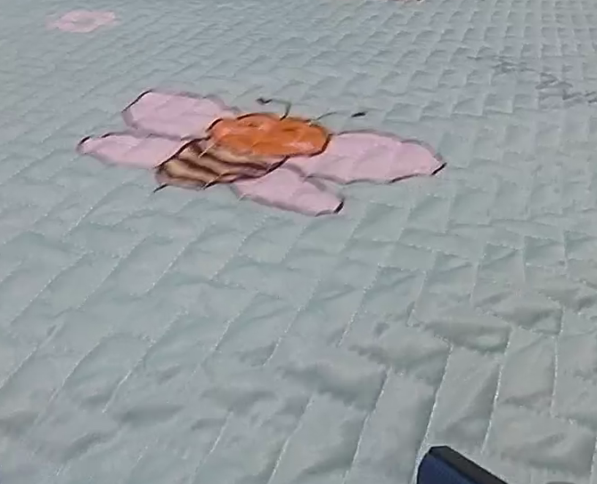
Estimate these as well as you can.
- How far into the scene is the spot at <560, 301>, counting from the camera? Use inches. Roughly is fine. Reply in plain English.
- Approximately 7 inches.
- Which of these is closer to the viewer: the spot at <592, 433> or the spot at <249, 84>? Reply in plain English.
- The spot at <592, 433> is closer to the camera.
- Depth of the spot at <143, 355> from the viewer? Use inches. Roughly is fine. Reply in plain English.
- Its depth is about 6 inches.
